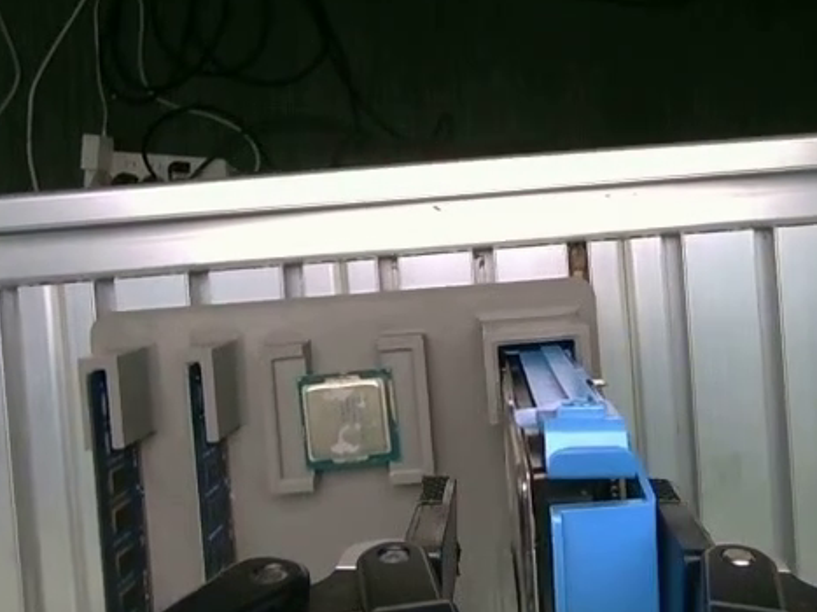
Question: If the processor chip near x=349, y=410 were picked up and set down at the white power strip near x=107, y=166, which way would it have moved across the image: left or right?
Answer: left

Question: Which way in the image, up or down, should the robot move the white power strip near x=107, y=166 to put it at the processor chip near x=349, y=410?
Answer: down

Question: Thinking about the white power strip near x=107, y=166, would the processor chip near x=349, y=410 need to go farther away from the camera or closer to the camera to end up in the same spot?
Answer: farther

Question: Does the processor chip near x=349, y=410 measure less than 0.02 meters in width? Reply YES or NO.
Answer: NO

